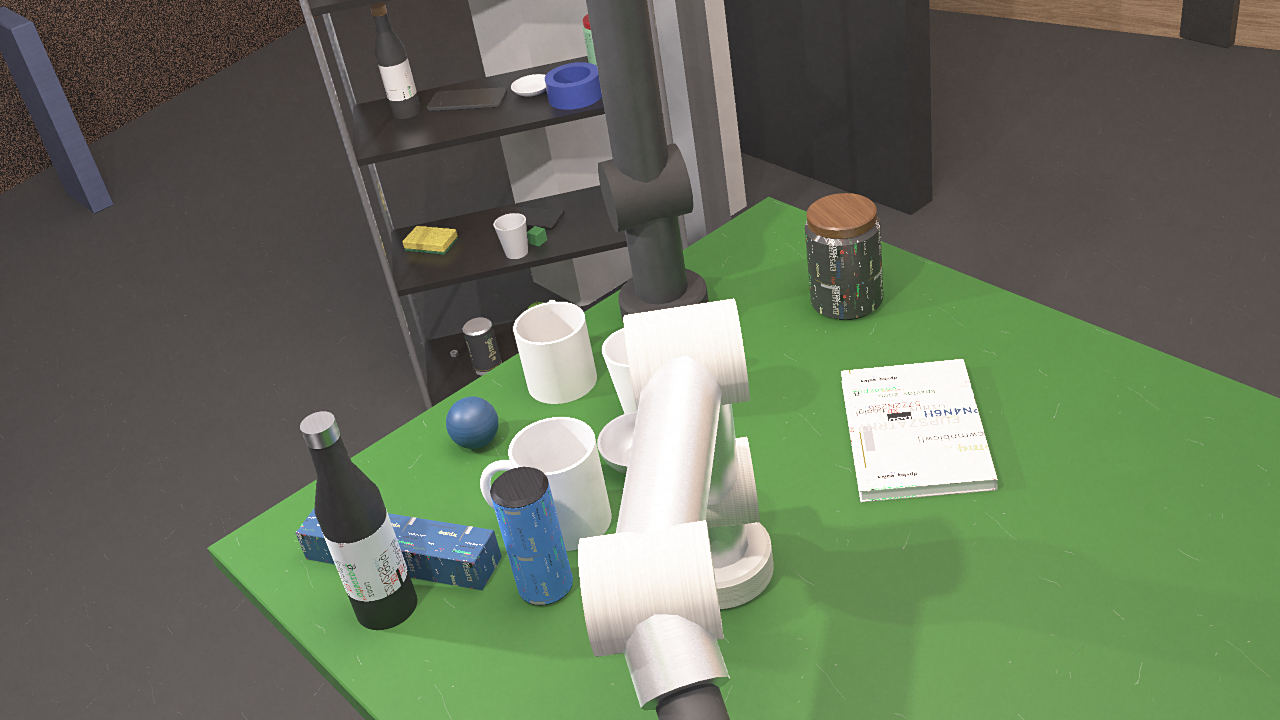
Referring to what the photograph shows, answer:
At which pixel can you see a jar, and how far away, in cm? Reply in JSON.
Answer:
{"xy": [844, 256], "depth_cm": 147.3}

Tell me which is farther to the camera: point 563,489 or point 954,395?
point 954,395

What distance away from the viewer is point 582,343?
1.461 metres

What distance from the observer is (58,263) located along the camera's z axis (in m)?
3.770

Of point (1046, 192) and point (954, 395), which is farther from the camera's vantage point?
point (1046, 192)

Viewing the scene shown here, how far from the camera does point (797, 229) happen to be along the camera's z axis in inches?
67.06

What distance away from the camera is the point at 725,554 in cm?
119.3

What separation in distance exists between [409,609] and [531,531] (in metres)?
0.164

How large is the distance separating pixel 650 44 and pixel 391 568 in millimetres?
591

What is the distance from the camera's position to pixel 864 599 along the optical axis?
119.3 centimetres

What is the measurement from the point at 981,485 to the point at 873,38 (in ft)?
6.703

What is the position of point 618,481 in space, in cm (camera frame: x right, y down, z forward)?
(-2.2, 12.5, 136.7)

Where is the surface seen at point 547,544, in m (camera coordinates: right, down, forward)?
(-0.084, 0.167, 1.199)

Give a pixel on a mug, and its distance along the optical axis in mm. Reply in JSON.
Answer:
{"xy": [557, 360], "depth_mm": 1450}

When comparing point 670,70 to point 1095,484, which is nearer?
point 1095,484

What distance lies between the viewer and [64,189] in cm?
415.2

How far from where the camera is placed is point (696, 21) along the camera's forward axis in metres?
2.854

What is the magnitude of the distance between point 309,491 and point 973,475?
69.4cm

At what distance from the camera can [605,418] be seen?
145.3 cm
